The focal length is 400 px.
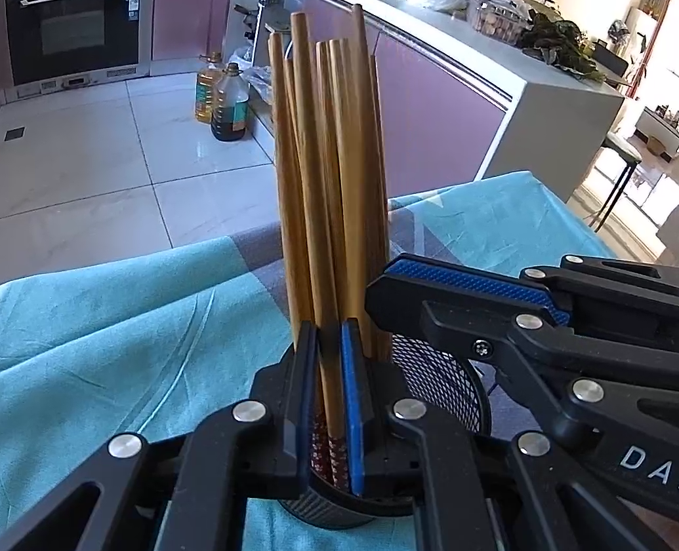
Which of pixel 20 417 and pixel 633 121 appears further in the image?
pixel 633 121

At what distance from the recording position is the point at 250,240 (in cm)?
29.2

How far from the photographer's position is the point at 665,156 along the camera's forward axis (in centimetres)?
316.8

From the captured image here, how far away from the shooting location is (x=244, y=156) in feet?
5.151

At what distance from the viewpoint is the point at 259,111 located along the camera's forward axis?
157.5 cm

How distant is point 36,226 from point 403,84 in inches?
48.35

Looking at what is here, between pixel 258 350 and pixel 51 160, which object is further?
pixel 51 160

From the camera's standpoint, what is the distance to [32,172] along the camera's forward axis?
47.78 inches

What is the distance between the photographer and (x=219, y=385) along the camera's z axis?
22.3cm

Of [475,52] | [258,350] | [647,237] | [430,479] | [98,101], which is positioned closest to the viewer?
[430,479]

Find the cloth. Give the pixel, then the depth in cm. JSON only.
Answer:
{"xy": [60, 363], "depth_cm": 19.0}

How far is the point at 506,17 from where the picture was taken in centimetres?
75.1

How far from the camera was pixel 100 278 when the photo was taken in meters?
0.235

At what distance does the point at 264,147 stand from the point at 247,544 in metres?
1.629

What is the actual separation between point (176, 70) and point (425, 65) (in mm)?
1755

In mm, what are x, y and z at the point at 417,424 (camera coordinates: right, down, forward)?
(16, 30, 76)

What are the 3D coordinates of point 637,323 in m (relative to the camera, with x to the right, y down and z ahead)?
(0.105, 0.020, 0.113)

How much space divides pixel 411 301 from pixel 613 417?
70 mm

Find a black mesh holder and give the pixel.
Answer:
[443, 382]
